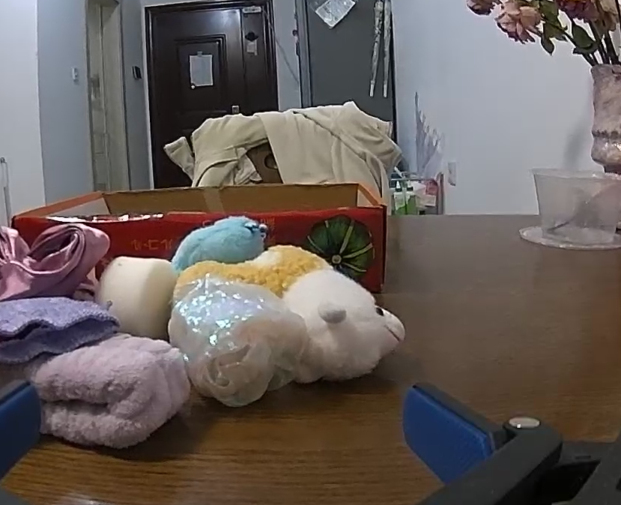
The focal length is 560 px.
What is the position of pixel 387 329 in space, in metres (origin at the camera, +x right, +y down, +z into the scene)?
(0.041, 0.040, 0.293)

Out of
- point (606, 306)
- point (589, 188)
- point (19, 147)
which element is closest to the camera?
point (606, 306)

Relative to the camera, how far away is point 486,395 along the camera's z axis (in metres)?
0.28

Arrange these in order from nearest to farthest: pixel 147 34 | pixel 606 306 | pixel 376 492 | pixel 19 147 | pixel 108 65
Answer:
pixel 376 492, pixel 606 306, pixel 19 147, pixel 108 65, pixel 147 34

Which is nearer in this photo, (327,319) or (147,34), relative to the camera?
(327,319)

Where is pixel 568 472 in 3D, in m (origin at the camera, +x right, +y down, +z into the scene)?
(0.045, 0.036, 0.082)

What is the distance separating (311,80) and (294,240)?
9.572ft

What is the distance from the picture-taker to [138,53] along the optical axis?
4.56m

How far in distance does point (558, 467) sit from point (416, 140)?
2.73 meters

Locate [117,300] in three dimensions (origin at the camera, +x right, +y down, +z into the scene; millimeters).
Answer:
(-107, 27, 298)

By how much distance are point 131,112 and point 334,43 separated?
213.1 centimetres

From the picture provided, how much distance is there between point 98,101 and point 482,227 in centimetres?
385.0

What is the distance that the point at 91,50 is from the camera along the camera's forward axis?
372.9cm

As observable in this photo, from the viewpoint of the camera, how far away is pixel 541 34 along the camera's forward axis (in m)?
0.76

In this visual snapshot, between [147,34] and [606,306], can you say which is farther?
[147,34]

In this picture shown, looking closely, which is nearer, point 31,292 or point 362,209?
point 31,292

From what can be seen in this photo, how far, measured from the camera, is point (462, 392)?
279mm

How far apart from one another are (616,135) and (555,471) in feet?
2.52

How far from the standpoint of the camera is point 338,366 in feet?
0.92

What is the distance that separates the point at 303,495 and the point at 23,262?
22.8 cm

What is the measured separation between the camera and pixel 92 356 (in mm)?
227

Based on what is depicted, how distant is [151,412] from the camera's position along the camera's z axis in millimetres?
220

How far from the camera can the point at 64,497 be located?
18.6 centimetres
